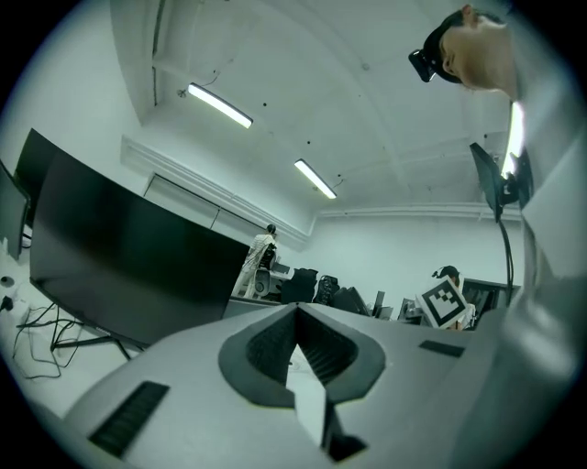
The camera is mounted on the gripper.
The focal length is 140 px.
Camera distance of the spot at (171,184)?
approx. 247.0cm
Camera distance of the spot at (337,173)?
approx. 300.0cm
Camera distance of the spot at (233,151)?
approx. 295.5cm
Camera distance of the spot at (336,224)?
approx. 383.9cm
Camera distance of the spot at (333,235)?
approx. 377.9cm
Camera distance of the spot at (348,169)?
approx. 277.7cm
